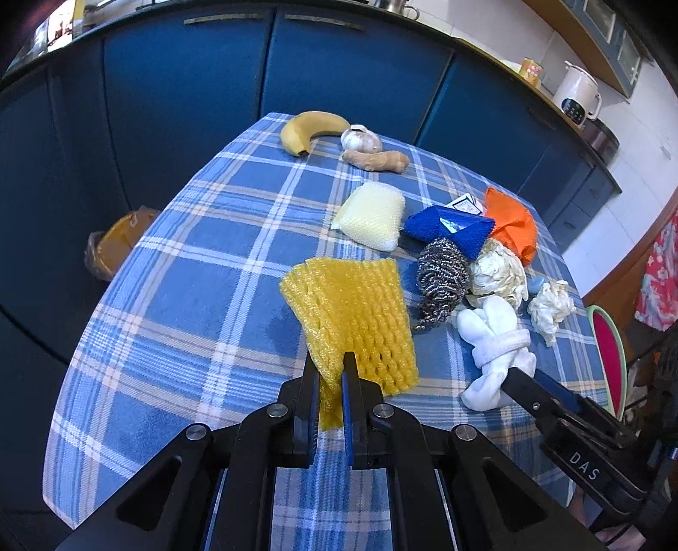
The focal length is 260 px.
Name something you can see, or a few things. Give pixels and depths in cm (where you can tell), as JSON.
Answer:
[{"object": "checked tablecloth", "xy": [189, 297], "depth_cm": 15.2}, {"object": "lined bin", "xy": [117, 246], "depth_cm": 51.2}, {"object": "yellow foam net", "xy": [352, 310]}, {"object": "steel scourer", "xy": [442, 280], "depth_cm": 17.4}]

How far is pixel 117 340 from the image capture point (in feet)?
0.389

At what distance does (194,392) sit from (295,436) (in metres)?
0.085

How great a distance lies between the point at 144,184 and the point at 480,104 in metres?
0.877

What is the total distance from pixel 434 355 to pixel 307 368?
0.107 metres

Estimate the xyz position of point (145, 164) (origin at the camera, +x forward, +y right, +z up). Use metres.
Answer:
(0.480, -0.471, 0.282)

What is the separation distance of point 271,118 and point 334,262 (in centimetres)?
36.7

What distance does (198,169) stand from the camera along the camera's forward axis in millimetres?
539

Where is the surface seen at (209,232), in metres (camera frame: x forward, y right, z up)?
(0.190, -0.102, 0.035)

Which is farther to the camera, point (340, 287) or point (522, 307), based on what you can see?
point (522, 307)

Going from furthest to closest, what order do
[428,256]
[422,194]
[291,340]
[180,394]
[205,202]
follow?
1. [422,194]
2. [205,202]
3. [428,256]
4. [291,340]
5. [180,394]

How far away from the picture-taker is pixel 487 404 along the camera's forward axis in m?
0.137

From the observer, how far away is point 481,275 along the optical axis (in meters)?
0.188

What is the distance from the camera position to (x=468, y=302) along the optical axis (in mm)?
207

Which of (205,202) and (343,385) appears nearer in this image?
(343,385)

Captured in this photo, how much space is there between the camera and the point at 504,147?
602 millimetres

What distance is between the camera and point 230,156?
0.877ft

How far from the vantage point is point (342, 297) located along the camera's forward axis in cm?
12.0
